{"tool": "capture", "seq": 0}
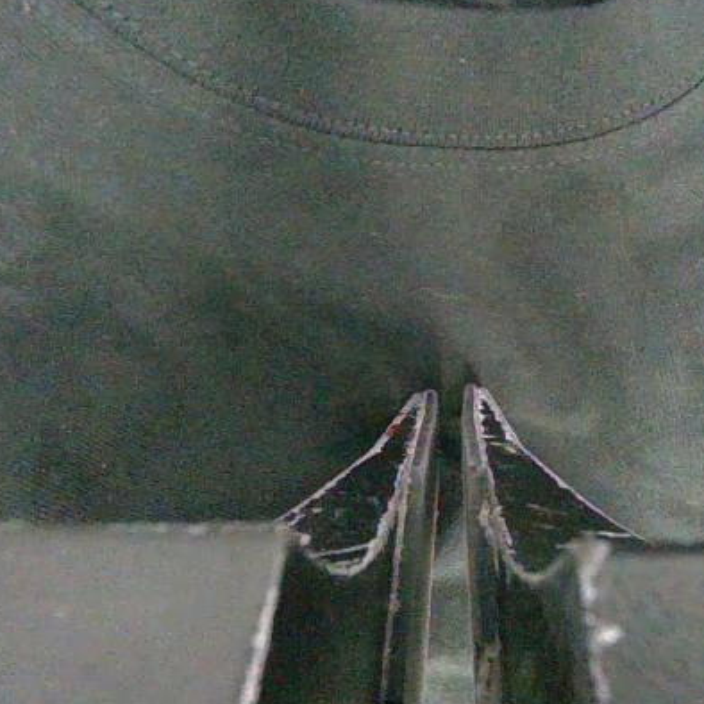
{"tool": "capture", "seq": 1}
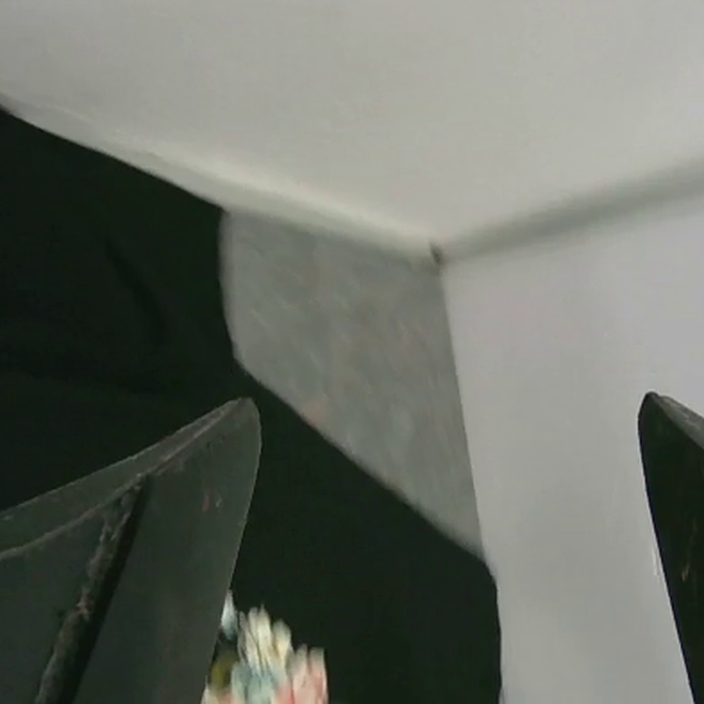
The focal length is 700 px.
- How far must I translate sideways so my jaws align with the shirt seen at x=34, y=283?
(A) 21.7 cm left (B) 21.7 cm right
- A
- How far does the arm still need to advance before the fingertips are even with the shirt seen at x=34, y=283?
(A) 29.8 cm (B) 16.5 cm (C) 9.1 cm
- B
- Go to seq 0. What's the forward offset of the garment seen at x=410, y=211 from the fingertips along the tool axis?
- 1.5 cm
